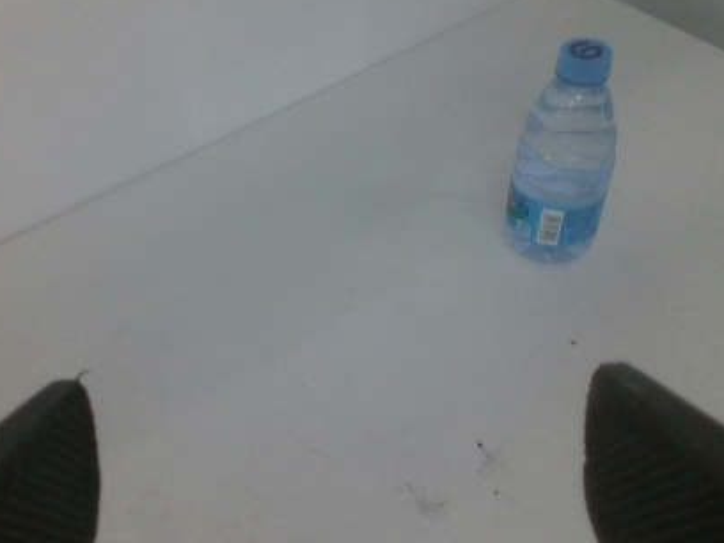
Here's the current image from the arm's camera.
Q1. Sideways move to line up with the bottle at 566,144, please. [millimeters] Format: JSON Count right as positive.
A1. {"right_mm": 153}

